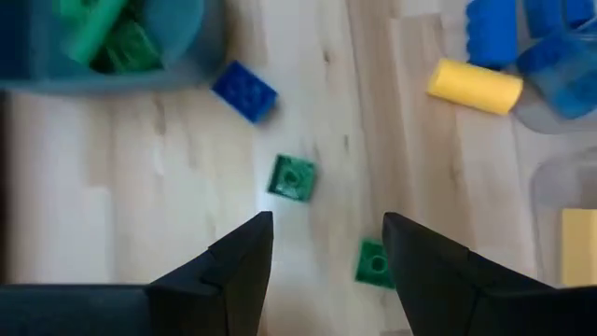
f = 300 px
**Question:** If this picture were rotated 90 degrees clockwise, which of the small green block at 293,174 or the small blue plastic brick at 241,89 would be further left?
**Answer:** the small green block

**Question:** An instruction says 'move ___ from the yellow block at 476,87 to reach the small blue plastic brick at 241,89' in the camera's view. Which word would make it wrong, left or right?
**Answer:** right

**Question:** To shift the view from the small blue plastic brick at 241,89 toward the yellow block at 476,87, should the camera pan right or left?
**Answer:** right

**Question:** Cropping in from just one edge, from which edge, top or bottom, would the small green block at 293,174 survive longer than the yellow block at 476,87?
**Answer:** top

